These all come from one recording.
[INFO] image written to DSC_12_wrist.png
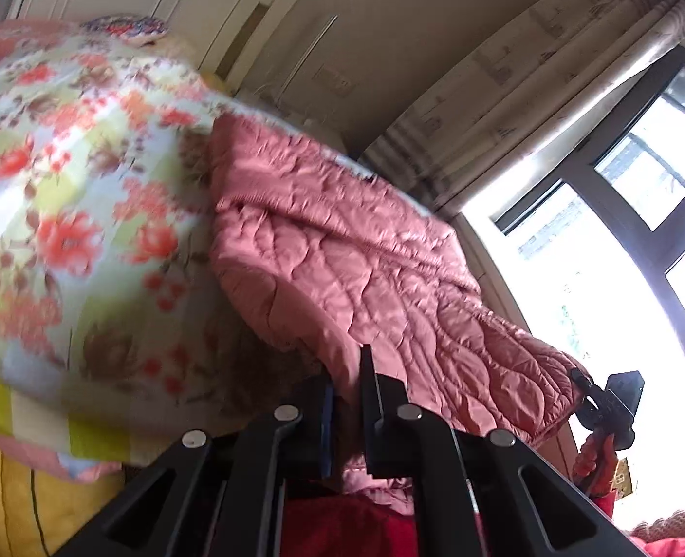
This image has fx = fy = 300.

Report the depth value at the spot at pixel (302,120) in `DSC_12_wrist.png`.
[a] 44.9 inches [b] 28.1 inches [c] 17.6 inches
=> a
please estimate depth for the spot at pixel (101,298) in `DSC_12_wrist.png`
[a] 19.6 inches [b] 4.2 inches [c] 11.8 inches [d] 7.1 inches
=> d
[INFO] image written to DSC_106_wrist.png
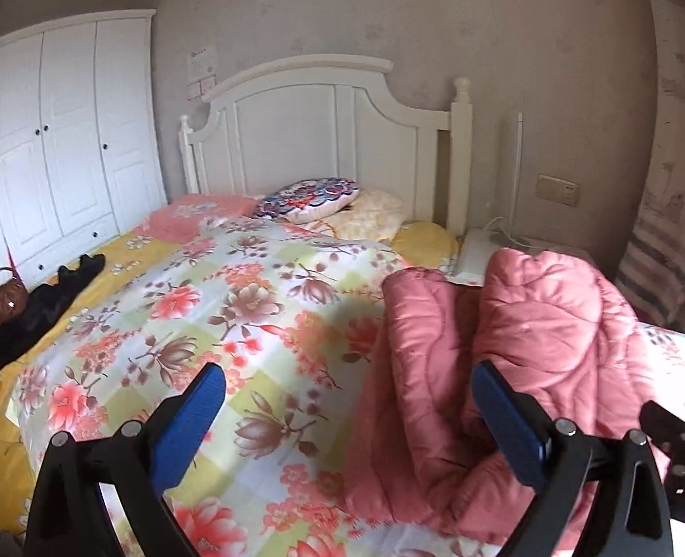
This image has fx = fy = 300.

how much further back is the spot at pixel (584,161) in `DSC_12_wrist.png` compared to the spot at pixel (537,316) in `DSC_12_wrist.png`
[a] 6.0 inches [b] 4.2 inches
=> a
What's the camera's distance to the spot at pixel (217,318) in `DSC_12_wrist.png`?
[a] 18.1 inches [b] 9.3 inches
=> b
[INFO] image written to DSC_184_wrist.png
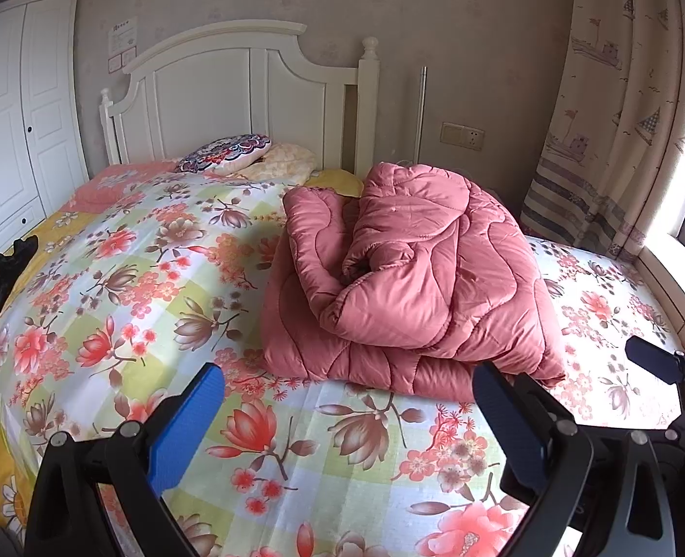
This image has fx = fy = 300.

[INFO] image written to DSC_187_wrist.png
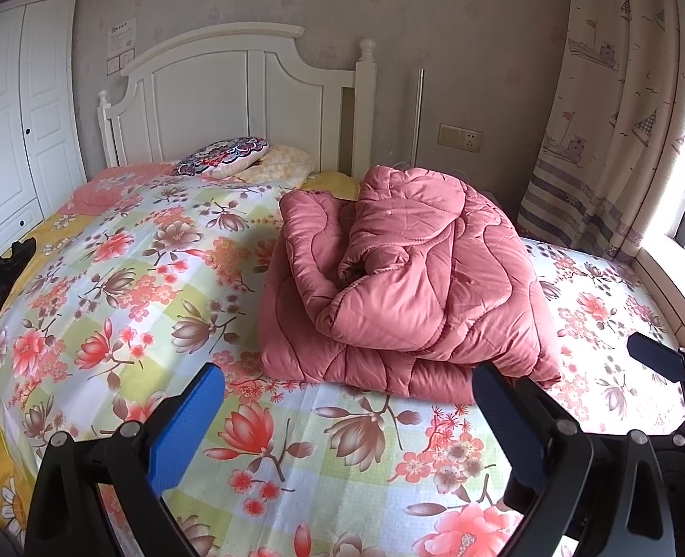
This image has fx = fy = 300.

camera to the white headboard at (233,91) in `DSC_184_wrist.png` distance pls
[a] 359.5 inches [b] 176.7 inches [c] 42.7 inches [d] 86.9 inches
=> c
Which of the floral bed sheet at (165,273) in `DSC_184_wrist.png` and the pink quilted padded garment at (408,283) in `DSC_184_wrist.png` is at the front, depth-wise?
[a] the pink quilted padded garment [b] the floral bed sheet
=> a
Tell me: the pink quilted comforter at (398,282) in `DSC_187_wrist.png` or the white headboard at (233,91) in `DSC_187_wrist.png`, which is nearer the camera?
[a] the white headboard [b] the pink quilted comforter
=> b
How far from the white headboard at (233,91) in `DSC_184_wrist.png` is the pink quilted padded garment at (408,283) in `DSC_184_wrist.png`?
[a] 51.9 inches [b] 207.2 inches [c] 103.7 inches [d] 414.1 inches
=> a
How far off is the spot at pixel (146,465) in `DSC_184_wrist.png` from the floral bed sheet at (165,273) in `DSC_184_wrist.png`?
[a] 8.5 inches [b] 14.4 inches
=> b
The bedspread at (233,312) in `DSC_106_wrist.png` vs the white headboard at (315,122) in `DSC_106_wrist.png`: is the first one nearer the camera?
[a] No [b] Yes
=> b
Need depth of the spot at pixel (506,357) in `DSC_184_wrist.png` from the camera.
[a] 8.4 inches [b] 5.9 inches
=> a
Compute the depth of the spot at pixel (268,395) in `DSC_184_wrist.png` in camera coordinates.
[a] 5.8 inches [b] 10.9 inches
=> b
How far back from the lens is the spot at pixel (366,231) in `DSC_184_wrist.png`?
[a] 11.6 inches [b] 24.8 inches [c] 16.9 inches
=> a
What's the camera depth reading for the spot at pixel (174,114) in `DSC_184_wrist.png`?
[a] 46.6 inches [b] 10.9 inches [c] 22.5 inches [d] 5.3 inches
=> a
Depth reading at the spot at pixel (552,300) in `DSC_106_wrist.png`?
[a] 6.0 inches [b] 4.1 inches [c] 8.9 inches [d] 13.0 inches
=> c
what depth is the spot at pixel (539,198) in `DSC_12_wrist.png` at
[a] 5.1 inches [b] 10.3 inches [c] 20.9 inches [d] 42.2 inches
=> d
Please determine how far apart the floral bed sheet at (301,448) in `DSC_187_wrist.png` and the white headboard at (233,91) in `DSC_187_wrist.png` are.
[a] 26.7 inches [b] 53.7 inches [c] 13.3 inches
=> b
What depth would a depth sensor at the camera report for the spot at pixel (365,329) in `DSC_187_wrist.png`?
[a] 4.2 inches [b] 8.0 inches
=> b
